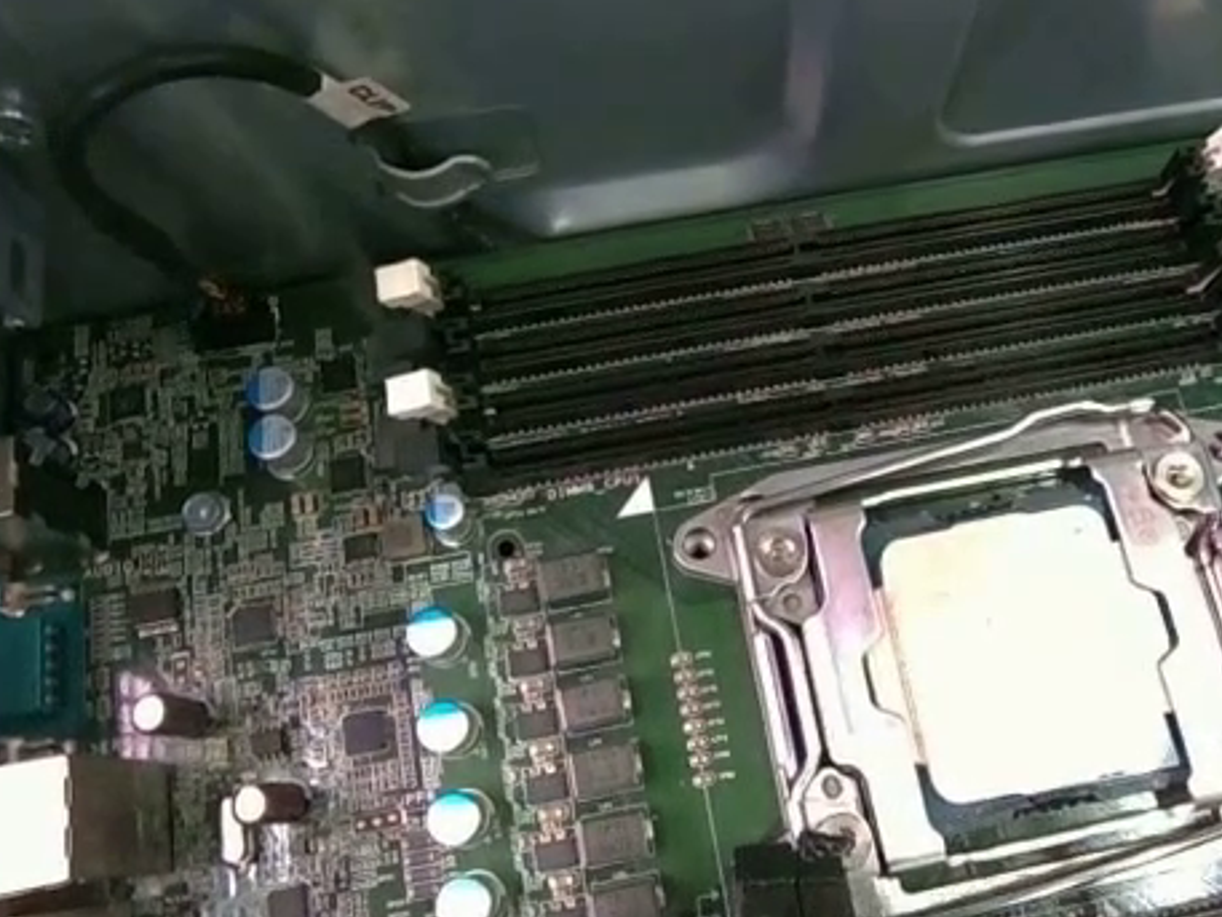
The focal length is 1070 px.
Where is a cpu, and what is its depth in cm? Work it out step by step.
Position in the image: (1033, 642)
Edge pixels: (1009, 515), (1053, 790)
Apparent size = √((1053 − 1009)² + (790 − 515)²) = 278 px
Actual size ≈ 4.3 cm
Depth = focal length × actual size ÷ apparent size = 1070 × 4.3 ÷ 278 = 16.6 cm
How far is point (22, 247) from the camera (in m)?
0.150
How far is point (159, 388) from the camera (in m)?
0.187
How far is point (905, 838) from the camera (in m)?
0.161
